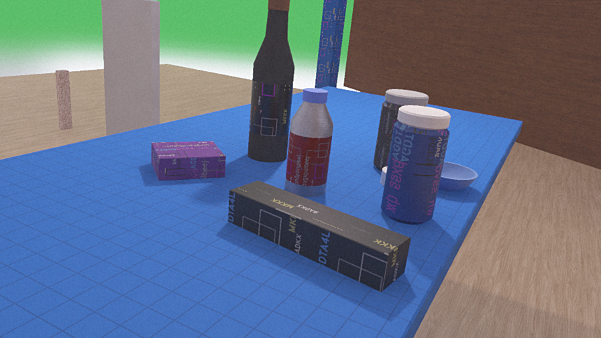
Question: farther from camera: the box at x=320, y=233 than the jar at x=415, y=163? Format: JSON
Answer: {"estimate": false}

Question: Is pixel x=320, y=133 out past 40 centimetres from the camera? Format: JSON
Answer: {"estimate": true}

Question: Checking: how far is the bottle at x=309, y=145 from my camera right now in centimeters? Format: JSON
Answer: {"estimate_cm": 57.3}

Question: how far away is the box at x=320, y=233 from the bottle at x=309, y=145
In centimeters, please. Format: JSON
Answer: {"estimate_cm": 16.3}

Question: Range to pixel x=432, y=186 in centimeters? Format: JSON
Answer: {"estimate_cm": 53.1}

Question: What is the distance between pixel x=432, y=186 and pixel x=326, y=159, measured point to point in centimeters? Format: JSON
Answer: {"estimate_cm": 13.2}

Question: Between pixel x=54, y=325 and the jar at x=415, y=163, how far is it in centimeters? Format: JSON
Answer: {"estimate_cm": 36.6}

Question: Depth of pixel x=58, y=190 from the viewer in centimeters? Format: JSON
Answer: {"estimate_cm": 54.2}

